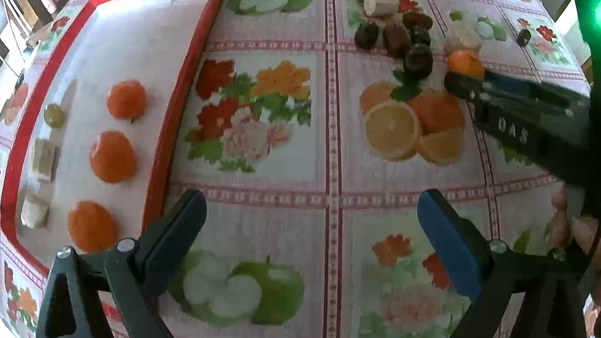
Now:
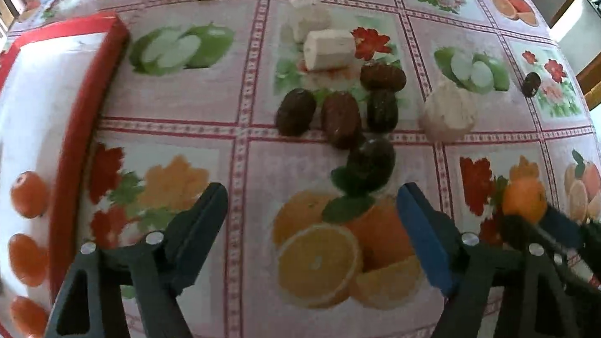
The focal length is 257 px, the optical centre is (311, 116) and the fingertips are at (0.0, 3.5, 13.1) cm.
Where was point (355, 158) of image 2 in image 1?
[409, 56]
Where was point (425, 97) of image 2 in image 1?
[445, 35]
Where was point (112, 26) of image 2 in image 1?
out of view
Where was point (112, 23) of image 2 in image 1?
out of view
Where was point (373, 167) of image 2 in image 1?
[422, 61]
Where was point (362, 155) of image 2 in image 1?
[414, 55]
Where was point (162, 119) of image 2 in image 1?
[267, 40]
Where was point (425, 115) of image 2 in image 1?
[447, 42]
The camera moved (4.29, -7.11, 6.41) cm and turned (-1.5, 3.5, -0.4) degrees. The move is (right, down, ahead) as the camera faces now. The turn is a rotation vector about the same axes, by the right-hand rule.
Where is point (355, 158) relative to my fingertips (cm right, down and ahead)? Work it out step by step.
Match in image 1: (409, 56)
Lens distortion: too large to triangulate
Depth by eye: about 12.4 cm
Right of the camera = (x - centre x) * depth / focal length = (355 - 311) * 12.4 / 257 = 2.1 cm
Down from the camera = (y - centre y) * depth / focal length = (158 - 116) * 12.4 / 257 = 2.0 cm
From the fingertips = (right, down, depth) - fingertips = (2.1, 2.0, 12.4) - (0.0, 3.5, 13.1) = (2.1, -1.5, -0.7) cm
Between the fingers? maybe
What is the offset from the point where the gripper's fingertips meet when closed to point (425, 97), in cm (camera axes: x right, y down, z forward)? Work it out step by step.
Match in image 1: (445, 35)
Lens distortion: too large to triangulate
Depth by eye: about 16.6 cm
Right of the camera: about 7.9 cm
Down from the camera: about -1.3 cm
From the fingertips = (right, down, depth) - fingertips = (7.9, -1.3, 16.6) - (0.0, 3.5, 13.1) = (7.9, -4.8, 3.5) cm
Between the fingers? no
